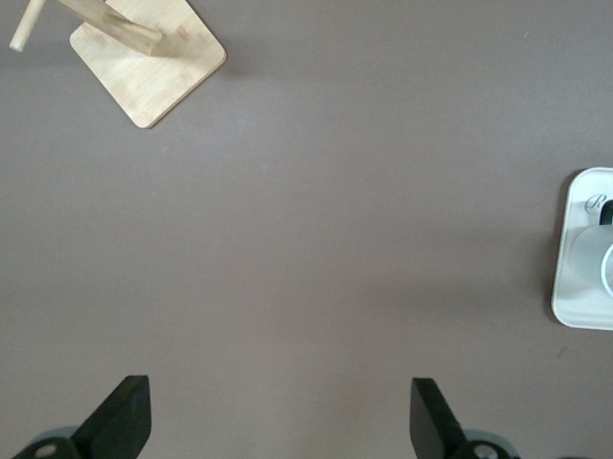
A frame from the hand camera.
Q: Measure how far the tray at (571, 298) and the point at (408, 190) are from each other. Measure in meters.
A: Around 0.273 meters.
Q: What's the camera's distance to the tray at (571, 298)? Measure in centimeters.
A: That's 61.0 centimeters.
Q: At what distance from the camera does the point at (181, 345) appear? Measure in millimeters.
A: That's 664 millimeters.
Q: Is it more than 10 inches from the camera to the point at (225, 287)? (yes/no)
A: yes
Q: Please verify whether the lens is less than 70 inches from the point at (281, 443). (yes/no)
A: yes
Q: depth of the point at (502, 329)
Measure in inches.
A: I'd estimate 24.7 inches.
